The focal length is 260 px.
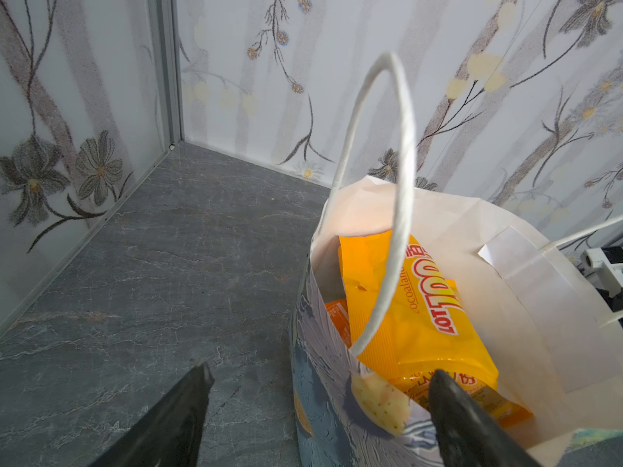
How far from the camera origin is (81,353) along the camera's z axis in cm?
29.6

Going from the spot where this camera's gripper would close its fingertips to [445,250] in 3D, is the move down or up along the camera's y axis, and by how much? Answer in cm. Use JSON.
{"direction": "up", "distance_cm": 3.4}

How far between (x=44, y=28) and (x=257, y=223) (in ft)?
1.117

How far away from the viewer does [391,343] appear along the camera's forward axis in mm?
158

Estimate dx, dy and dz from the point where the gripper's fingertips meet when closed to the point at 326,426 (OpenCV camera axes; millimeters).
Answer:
(7, 62, 68)

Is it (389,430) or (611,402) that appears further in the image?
(611,402)

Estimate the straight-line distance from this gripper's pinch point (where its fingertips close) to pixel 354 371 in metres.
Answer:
0.026

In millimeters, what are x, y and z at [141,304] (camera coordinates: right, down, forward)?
(-222, 86, 347)

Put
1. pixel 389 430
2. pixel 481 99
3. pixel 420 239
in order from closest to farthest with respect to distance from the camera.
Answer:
pixel 389 430, pixel 420 239, pixel 481 99

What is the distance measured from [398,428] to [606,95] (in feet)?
2.479

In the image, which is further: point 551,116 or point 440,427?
point 551,116

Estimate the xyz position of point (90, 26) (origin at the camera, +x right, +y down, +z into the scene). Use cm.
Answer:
(-28.8, -25.2, 34.4)

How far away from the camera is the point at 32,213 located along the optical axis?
33.4 centimetres

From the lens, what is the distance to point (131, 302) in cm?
34.5

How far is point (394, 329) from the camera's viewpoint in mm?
164

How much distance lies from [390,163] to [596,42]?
0.399 metres

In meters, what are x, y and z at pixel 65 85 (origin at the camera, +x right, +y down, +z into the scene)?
(-0.309, -0.174, 0.334)

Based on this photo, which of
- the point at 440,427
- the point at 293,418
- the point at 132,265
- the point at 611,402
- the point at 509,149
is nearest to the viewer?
the point at 440,427

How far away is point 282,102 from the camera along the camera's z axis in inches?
21.75

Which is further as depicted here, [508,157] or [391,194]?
[508,157]

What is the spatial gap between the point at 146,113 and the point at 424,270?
559 mm

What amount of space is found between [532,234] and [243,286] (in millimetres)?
355

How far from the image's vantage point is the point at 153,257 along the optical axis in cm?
39.3

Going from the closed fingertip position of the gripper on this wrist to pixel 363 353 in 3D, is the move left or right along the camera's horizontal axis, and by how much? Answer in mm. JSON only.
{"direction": "right", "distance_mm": 30}

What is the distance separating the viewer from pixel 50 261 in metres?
0.376

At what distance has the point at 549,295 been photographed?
205 millimetres

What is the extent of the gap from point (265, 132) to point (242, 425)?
0.517 m
